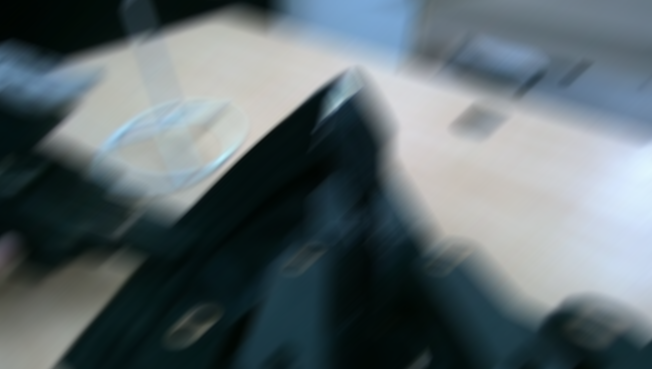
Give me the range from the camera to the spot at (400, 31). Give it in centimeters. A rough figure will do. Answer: 143
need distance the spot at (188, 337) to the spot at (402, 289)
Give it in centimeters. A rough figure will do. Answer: 5
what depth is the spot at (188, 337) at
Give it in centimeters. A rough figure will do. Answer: 5
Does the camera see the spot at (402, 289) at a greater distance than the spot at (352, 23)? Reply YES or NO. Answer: NO
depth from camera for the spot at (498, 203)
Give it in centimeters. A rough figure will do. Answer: 30
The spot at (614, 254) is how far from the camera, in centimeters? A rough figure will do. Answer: 26
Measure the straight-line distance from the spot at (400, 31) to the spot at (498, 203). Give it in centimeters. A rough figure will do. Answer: 133
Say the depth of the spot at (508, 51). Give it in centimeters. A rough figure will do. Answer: 127
